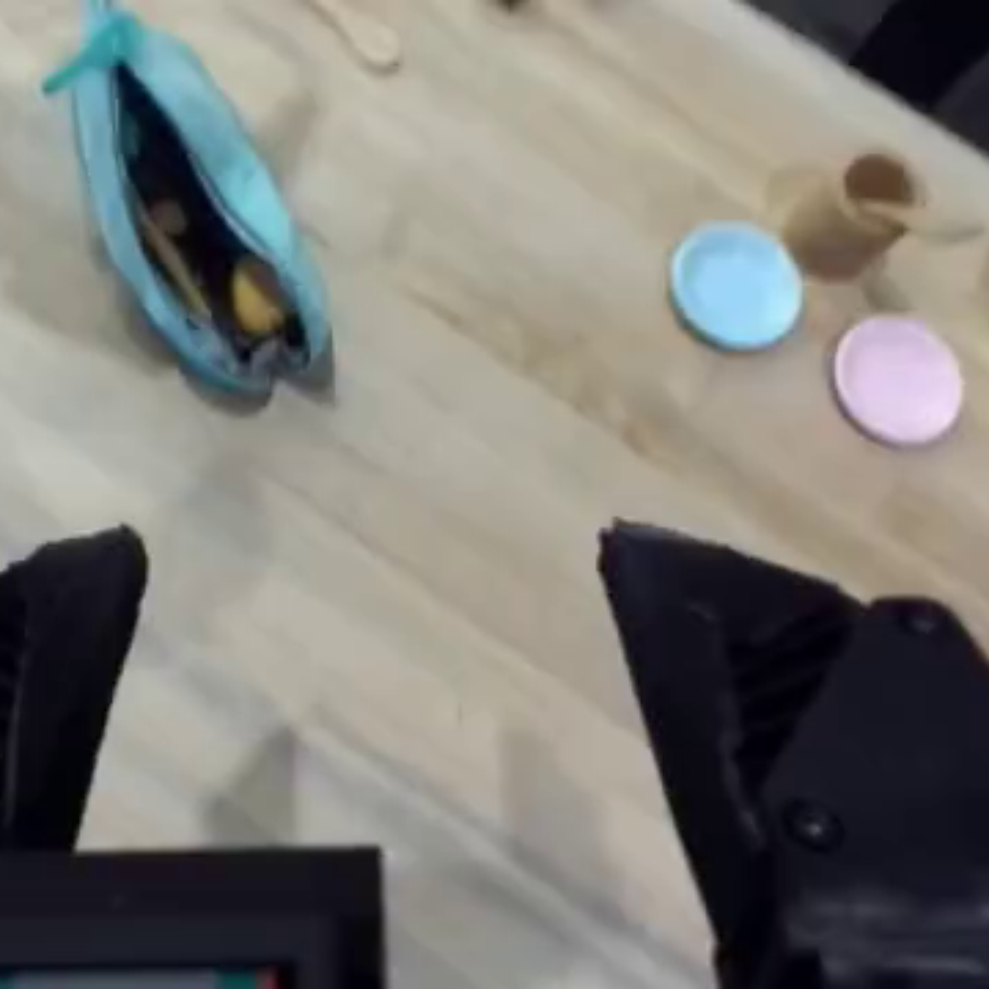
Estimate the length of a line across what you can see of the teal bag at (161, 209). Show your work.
True size ≈ 9.2 cm
Edge pixels: (101, 240), (261, 161)
Size in the image = sqrt((261 - 101)^2 + (240 - 161)^2) = 178 px
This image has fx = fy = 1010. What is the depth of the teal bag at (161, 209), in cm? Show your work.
Distance = focal length * true size / size in the image = 1010 * 9.2 / 178 = 52.2 cm
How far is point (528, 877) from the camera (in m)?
0.507
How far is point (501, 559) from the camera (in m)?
0.552
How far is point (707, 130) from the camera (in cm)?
64.0
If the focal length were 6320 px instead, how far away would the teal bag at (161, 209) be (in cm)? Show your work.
Distance = focal length * true size / size in the image = 6320 * 9.2 / 178 = 326.7 cm
